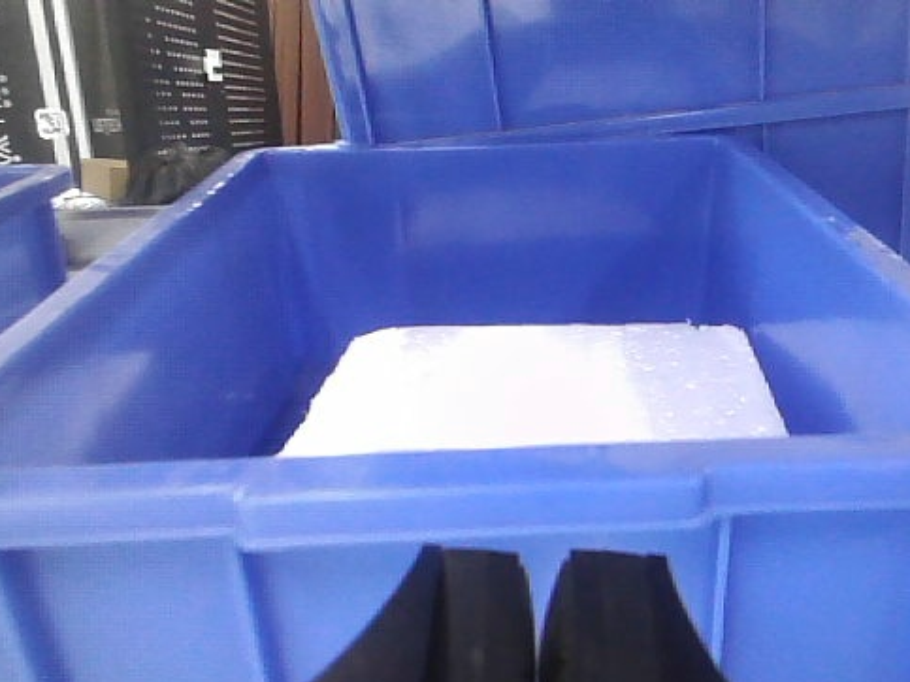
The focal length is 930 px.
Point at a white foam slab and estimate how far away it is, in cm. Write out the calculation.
Pixel: (536, 387)
Edges: (314, 393), (764, 375)
Apparent size = sqrt((764 - 314)**2 + (393 - 375)**2) = 450 px
Real size ~ 24.4 cm
Depth = focal length * real size / apparent size = 930 * 24.4 / 450 = 50.4 cm
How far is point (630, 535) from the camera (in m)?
0.252
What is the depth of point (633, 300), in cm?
69.6
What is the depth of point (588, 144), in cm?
65.8
